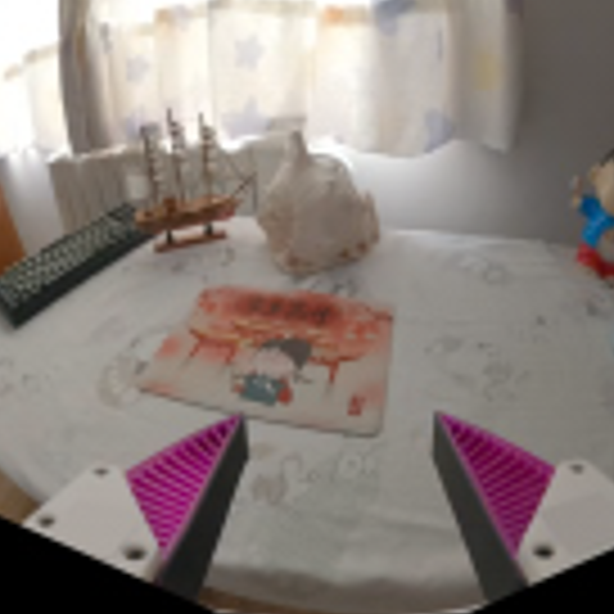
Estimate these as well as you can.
Q: Is the flat orange-printed mat near (273,345) farther from the camera than the spot at (327,259)? Yes or no?
A: no
Q: how far away is the dark keyboard near (88,259) from the camera in this shot
A: 22.5 inches
Q: depth of the white patterned desk near (516,345)
A: 16.6 inches
Q: Which is at a greater distance from the camera, the spot at (209,56) or the spot at (480,33)?
A: the spot at (209,56)
Q: Between the spot at (173,304) and the spot at (232,128), which is nearer the lens?
A: the spot at (173,304)
